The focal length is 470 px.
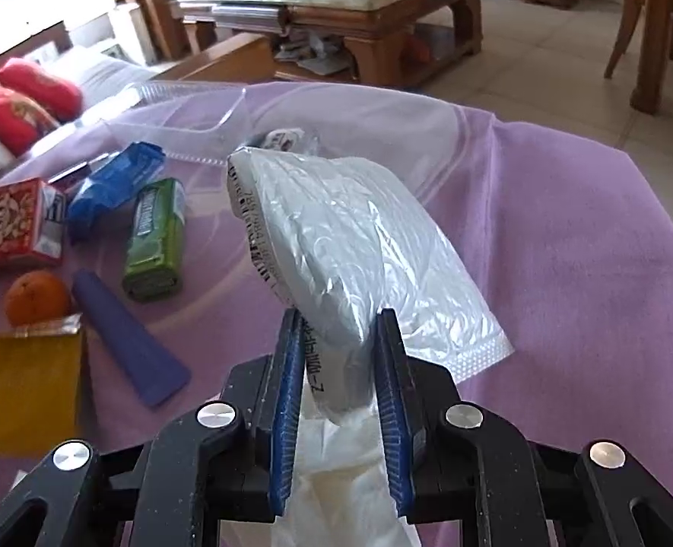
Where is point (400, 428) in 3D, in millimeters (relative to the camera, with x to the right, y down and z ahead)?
(11, 28, 81)

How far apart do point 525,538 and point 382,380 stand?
0.051 metres

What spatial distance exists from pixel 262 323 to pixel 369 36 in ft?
5.199

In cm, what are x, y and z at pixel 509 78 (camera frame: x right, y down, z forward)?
(77.1, -84.1, 185.7)

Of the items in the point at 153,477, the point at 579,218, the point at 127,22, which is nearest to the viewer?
the point at 153,477

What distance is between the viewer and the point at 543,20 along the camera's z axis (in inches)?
90.66

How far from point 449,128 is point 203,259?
0.164 m

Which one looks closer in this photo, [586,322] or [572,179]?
[586,322]

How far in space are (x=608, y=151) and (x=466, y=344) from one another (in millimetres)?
181

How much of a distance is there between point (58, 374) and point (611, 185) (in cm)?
28.1

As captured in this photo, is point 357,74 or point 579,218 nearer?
point 579,218

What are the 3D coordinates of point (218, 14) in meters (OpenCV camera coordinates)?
(-0.587, -1.266, 2.021)

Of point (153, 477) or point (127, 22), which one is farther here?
point (127, 22)

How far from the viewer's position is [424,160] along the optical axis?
0.260 m

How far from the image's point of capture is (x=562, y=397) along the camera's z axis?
0.509 ft

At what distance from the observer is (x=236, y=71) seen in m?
0.971

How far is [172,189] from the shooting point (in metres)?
0.259

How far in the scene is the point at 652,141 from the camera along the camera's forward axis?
4.643ft

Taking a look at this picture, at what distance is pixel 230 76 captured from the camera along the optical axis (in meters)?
0.969

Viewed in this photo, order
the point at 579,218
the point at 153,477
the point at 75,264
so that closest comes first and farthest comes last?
the point at 153,477 < the point at 579,218 < the point at 75,264

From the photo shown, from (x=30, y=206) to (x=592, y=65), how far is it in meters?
2.333

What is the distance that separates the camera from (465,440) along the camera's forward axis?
0.246 feet

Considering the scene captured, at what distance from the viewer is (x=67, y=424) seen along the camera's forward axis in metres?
0.157
